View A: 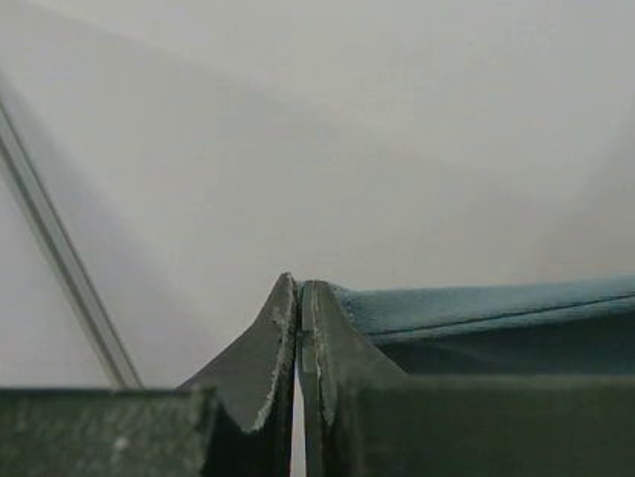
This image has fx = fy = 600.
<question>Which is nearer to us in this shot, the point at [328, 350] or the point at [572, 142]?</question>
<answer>Closer: the point at [328, 350]</answer>
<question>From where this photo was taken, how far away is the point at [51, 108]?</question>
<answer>27.6 inches, roughly.</answer>
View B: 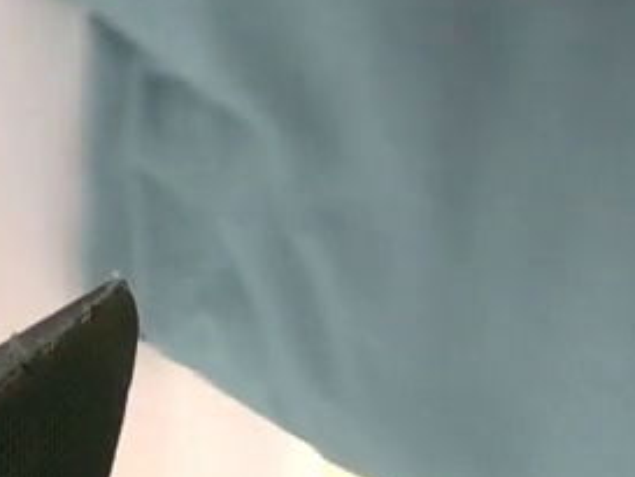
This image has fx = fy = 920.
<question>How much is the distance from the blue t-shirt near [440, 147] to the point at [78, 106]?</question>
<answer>It's about 6.0 inches.</answer>
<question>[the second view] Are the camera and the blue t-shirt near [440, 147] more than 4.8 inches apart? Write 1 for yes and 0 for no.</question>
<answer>1</answer>
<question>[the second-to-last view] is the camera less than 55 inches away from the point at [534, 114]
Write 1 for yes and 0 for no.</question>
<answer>1</answer>
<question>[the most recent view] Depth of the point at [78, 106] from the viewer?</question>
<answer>About 13.2 inches from the camera.</answer>
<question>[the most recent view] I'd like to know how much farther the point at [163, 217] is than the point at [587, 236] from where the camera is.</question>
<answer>4.7 inches more distance.</answer>
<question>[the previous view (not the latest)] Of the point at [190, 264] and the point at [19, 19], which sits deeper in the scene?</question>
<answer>The farther one is the point at [190, 264].</answer>
